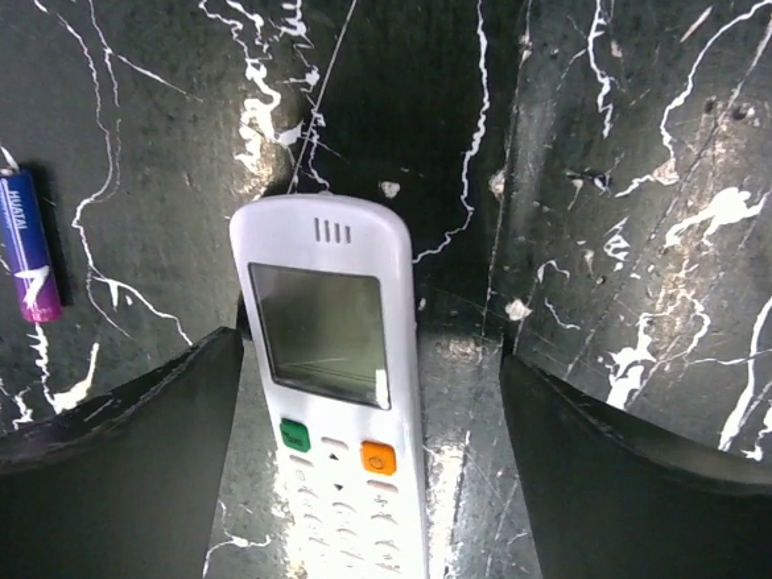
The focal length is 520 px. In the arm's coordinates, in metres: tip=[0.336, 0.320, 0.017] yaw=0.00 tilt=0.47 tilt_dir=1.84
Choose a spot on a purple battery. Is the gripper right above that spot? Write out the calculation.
Purple battery: pixel (21, 240)
Going straight down, the gripper lands at: (369, 372)
Offset right in the picture ≈ -0.094 m
Offset up in the picture ≈ 0.039 m
Picture right, in the arm's axes = (cos(yaw), sin(yaw)) = (cos(0.00), sin(0.00)) = (1.000, 0.000)
Picture up, in the arm's axes = (-sin(yaw), cos(yaw)) = (0.000, 1.000)
Move = offset right × picture right + offset up × picture up = -0.094 × (1.000, 0.000) + 0.039 × (0.000, 1.000) = (-0.094, 0.039) m
Goal = tip + move = (0.336, 0.320) + (-0.094, 0.039) = (0.242, 0.359) m
Length of the move = √((-0.094)² + 0.039²) = 0.102 m
Lined up (within 0.02 m)? 0.102 ≥ 0.02, so no
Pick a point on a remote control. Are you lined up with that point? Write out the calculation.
Remote control: pixel (334, 431)
Going straight down, the gripper lands at: (369, 372)
Offset right in the picture ≈ -0.007 m
Offset up in the picture ≈ -0.008 m
Picture right, in the arm's axes = (cos(yaw), sin(yaw)) = (cos(0.00), sin(0.00)) = (1.000, 0.000)
Picture up, in the arm's axes = (-sin(yaw), cos(yaw)) = (0.000, 1.000)
Move = offset right × picture right + offset up × picture up = -0.007 × (1.000, 0.000) + (-0.008) × (0.000, 1.000) = (-0.007, -0.008) m
Goal = tip + move = (0.336, 0.320) + (-0.007, -0.008) = (0.329, 0.312) m
Length of the move = √((-0.007)² + (-0.008)²) = 0.011 m
Lined up (within 0.02 m)? 0.011 < 0.02, so yes
